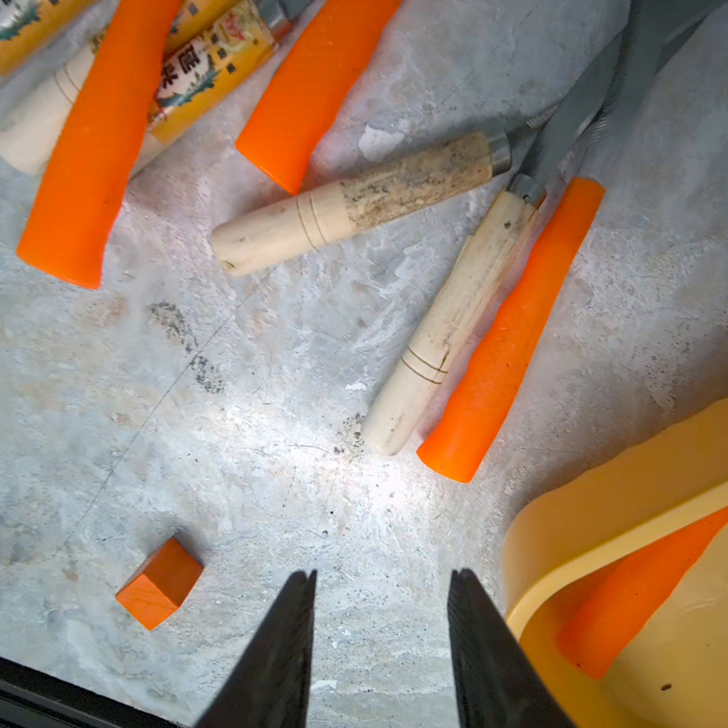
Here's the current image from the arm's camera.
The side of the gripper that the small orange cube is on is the left.
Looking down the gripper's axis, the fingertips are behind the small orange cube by 9 centimeters.
